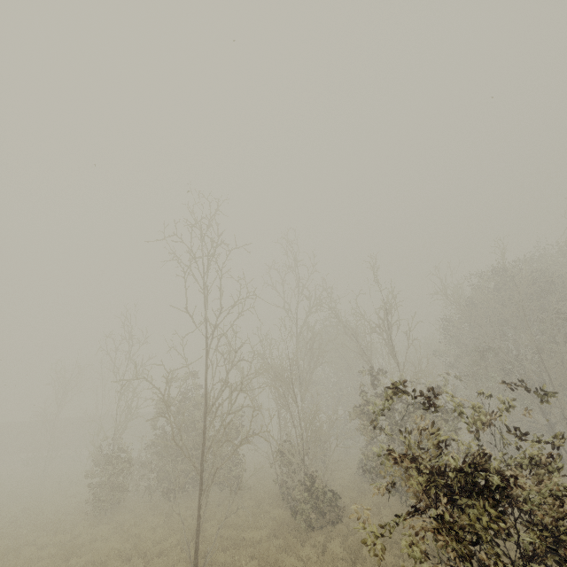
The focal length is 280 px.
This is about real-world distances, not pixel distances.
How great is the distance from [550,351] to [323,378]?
68.1 feet

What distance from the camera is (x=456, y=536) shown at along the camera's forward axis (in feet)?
10.9

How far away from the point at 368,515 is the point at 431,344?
28072 millimetres

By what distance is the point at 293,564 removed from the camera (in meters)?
8.82

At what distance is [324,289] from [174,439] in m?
12.5

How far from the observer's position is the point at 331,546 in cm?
965

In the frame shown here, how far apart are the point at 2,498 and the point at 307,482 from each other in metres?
23.6

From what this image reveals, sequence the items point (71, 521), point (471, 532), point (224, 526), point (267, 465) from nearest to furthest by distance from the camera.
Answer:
point (471, 532), point (224, 526), point (71, 521), point (267, 465)

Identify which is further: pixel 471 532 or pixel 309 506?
pixel 309 506

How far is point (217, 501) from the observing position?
1580 centimetres

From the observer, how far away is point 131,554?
35.2 ft

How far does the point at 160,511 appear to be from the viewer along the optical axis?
14.3 metres

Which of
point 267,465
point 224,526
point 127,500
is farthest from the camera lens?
point 267,465

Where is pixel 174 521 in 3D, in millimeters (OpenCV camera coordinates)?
(-4884, 10705, 12758)

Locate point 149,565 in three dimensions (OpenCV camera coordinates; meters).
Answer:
(-4.42, 9.29, 9.34)

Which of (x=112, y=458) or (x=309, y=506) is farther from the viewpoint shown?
(x=112, y=458)

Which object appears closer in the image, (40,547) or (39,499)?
(40,547)

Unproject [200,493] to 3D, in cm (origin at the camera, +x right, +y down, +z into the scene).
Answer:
(-272, 690, 930)

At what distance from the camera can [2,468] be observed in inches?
1331

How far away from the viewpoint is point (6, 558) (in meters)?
10.6
